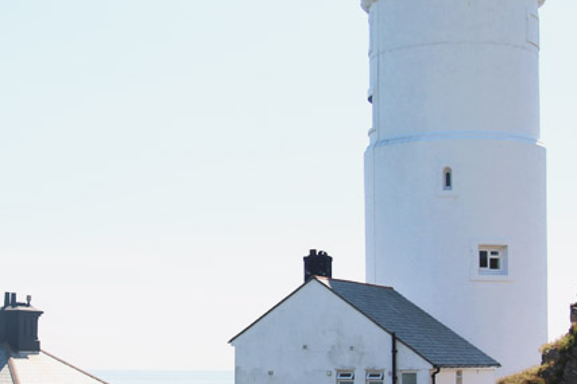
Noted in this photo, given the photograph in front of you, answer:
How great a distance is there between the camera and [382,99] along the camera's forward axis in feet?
112

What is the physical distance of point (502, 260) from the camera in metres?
33.2

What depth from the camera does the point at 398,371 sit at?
27935 millimetres

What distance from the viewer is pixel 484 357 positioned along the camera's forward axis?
1225 inches

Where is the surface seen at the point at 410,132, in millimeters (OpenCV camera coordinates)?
(3578, -1737, 33362)

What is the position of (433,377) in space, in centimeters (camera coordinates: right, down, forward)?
(359, 464, 2784)

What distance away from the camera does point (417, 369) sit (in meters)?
27.8

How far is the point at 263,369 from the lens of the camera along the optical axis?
1159 inches

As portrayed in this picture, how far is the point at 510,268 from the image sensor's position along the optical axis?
1301 inches

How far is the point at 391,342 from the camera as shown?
92.0 feet

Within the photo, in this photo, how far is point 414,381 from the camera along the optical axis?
2786 centimetres
